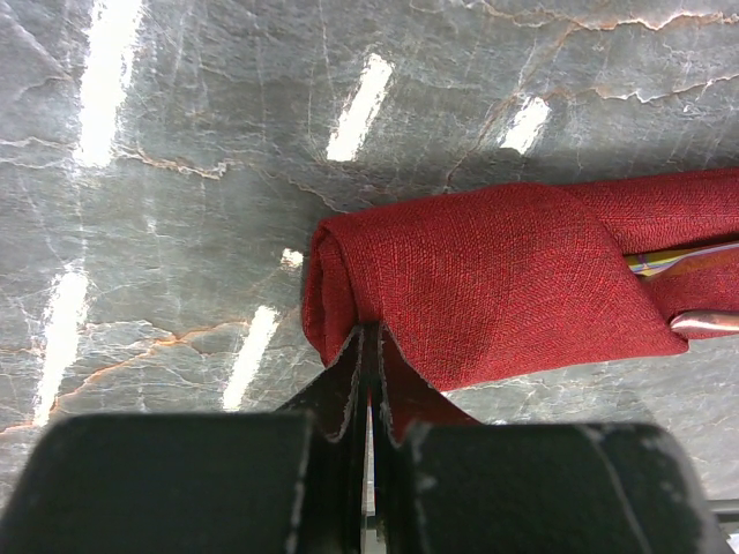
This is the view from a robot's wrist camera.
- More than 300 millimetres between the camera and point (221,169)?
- no
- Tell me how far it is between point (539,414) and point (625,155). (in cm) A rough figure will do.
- ~16 centimetres
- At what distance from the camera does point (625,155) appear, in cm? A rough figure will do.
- ~16 centimetres
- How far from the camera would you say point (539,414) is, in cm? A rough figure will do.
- ~26 centimetres
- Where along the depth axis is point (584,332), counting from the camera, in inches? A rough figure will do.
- ~7 inches
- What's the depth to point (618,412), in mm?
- ~287 millimetres
